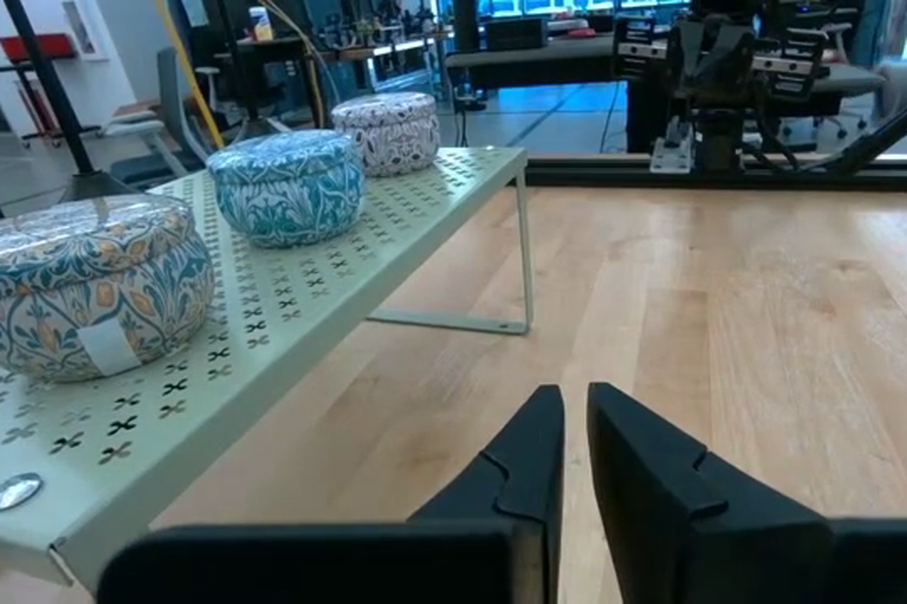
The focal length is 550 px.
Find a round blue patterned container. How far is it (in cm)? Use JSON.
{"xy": [288, 177], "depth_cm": 21.2}
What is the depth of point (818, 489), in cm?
26.6
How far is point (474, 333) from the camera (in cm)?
41.8
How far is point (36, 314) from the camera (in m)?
0.133
